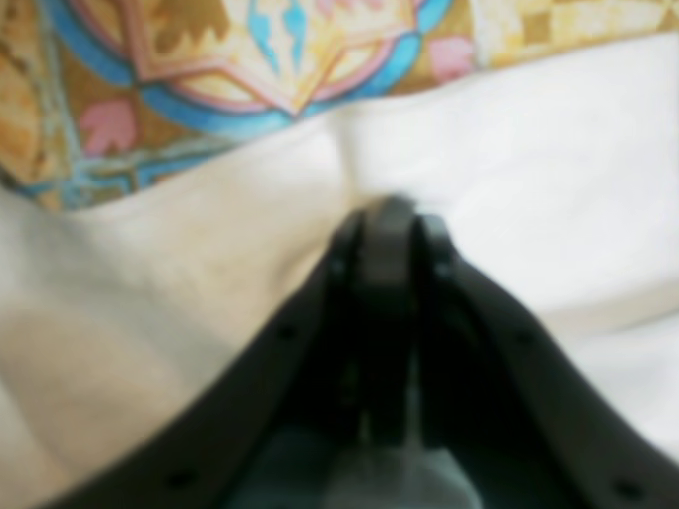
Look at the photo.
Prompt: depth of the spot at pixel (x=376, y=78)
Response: 12.0cm.

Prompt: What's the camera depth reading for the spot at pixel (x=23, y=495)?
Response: 10.7cm.

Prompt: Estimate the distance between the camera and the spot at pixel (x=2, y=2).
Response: 11.8cm.

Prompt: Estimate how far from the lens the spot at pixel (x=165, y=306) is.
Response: 11.3cm.

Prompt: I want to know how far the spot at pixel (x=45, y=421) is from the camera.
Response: 10.8cm.

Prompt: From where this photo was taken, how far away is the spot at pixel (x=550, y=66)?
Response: 12.1cm.

